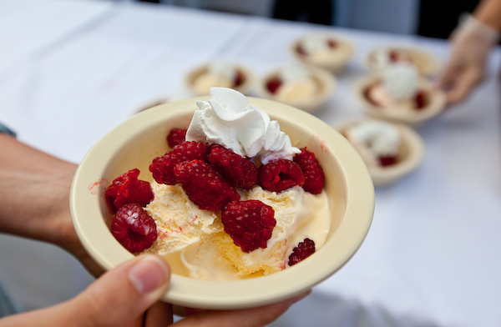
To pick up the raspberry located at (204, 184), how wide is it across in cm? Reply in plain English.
The breadth of the raspberry located at (204, 184) is about 1.8 cm.
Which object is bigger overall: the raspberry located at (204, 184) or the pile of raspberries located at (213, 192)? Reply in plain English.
Between the pile of raspberries located at (213, 192) and the raspberry located at (204, 184), the bigger item is the pile of raspberries.
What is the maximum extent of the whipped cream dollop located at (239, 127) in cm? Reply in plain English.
Lengthwise, the whipped cream dollop located at (239, 127) comes in at around 5.5 cm.
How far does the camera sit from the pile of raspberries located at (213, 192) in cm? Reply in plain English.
The depth of the pile of raspberries located at (213, 192) is 21.0 cm.
